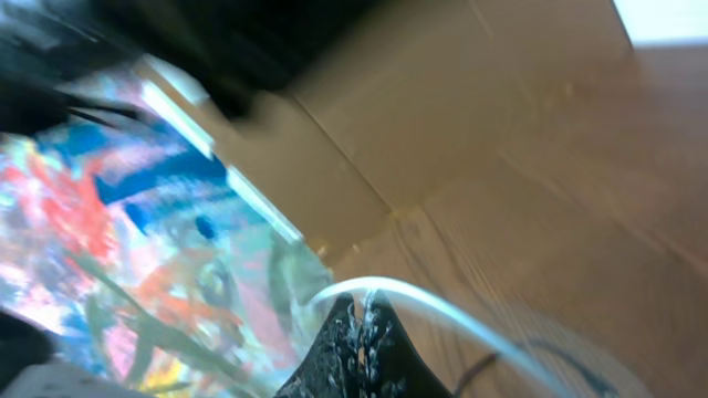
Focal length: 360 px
Query: Point <372, 309>: less than 0.17 m from camera? Reply YES or NO.
Result: YES
Query: how far away is point <505, 63> from point <33, 234>
Roughly is fine.
Result: About 1.12 m apart.
Query: Which is further off, point <167, 102> or point <184, 321>?
Result: The farther one is point <184, 321>.
Query: Point <183, 317> is it farther from camera than point <505, 63>? Reply YES or NO.
Result: YES
